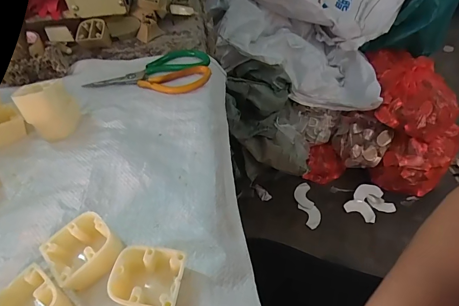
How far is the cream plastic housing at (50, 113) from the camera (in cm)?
42.5
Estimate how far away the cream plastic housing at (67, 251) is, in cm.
29.9
